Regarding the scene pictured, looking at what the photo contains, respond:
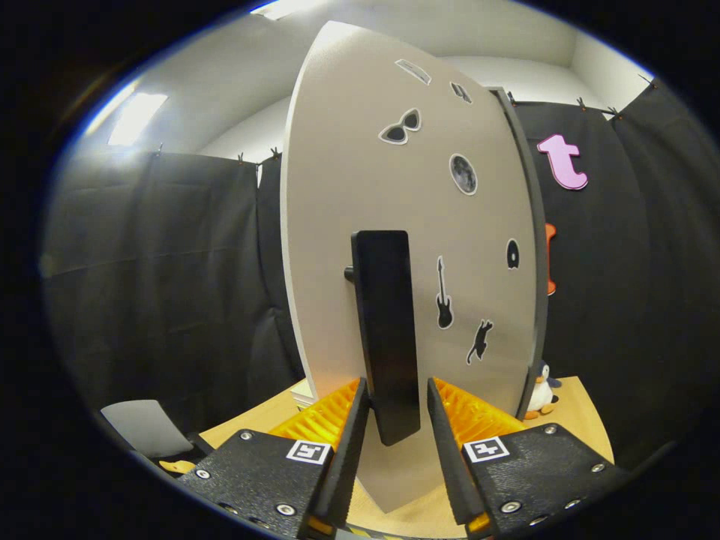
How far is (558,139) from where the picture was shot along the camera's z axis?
555 millimetres

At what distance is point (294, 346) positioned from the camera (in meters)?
1.15

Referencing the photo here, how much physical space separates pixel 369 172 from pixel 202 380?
1.24 m

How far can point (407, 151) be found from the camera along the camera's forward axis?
17.2cm

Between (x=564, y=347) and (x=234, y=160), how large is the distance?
5.966 feet

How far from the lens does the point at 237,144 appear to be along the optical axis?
4.978 feet

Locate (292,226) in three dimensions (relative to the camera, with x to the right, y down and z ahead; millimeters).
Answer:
(-37, -27, 128)

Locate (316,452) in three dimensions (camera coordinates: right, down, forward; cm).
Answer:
(-1.9, 7.3, 6.2)

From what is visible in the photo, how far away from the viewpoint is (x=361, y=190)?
5.97 inches

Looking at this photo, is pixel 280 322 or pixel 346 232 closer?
pixel 346 232

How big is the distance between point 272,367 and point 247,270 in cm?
57.9

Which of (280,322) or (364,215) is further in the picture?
(280,322)

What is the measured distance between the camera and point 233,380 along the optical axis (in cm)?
98.3

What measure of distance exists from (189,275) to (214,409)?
2.459 feet

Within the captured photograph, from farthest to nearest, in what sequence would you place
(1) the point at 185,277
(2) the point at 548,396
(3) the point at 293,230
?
(1) the point at 185,277, (2) the point at 548,396, (3) the point at 293,230

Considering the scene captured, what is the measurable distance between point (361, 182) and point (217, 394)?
127.6 centimetres

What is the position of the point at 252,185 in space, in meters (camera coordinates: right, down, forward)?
(-0.610, -0.534, 1.203)

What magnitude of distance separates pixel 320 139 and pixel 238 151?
1898mm

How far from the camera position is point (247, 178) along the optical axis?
1180 mm

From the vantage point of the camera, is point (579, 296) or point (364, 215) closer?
point (364, 215)

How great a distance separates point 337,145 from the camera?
14.2cm

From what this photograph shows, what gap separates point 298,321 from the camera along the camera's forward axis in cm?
12.8

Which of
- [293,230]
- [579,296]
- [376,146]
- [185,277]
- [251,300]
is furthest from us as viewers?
[251,300]
